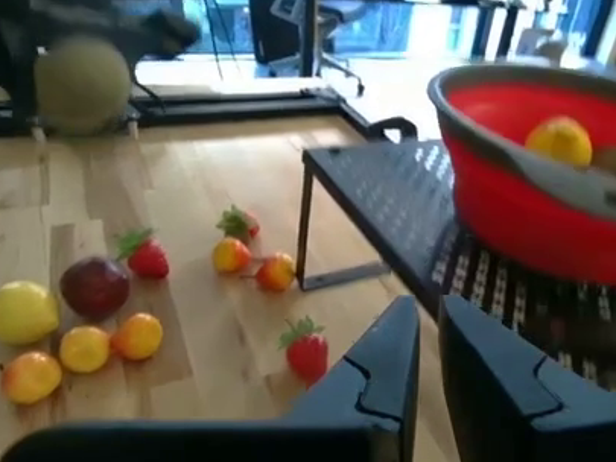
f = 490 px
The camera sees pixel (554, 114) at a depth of 34 centimeters.
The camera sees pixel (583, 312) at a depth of 22 centimeters.
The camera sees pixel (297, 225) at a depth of 54 centimeters.
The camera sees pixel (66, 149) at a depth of 66 centimeters.
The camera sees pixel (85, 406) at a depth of 35 centimeters.
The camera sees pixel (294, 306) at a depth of 43 centimeters.
